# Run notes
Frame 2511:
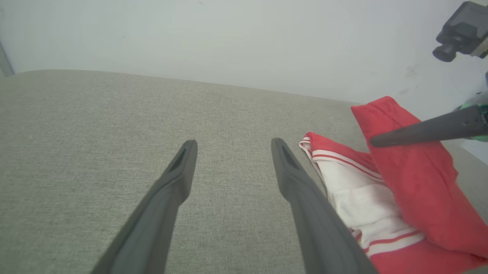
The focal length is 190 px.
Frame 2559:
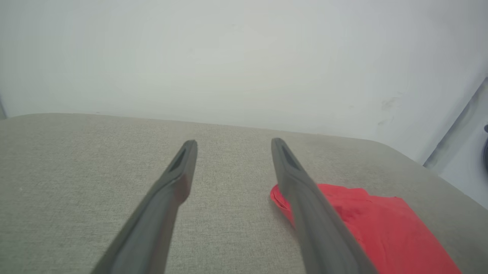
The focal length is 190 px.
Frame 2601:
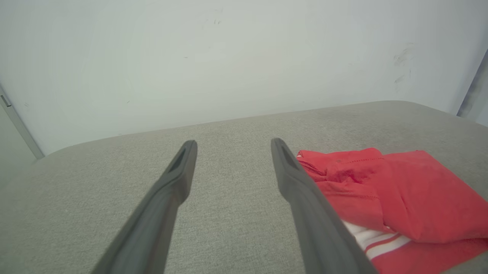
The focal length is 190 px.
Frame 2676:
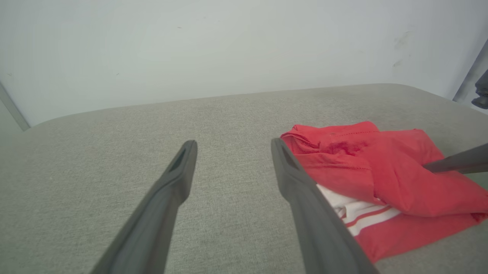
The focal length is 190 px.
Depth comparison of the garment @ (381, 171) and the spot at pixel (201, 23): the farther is the spot at pixel (201, 23).
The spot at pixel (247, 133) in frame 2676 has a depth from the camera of 32 cm.
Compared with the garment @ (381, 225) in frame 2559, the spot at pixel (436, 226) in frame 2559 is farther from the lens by 9 cm.
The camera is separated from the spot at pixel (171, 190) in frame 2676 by 8 cm.
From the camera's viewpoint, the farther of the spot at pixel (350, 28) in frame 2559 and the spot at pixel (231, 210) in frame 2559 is the spot at pixel (350, 28) in frame 2559.
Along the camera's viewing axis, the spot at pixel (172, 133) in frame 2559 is 40 cm out.
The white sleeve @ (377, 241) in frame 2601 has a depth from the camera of 19 cm.
